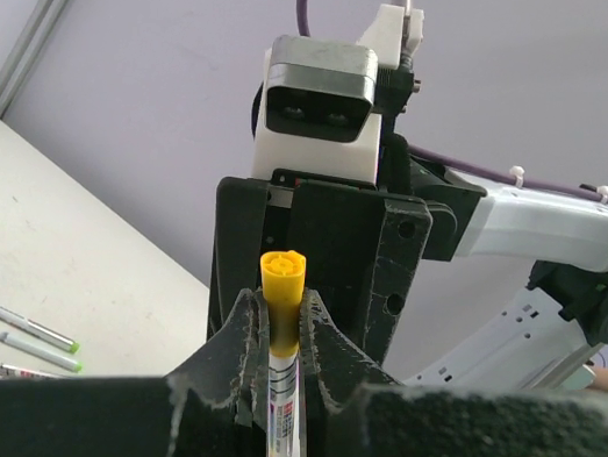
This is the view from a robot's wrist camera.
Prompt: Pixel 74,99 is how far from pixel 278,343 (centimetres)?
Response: about 78.1 cm

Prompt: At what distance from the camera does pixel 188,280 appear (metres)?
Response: about 0.729 m

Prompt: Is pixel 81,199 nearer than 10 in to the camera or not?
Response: no

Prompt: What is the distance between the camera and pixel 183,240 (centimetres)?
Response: about 78.9 cm

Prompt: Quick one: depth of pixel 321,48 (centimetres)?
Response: about 17.5 cm

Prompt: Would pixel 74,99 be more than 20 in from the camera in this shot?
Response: yes

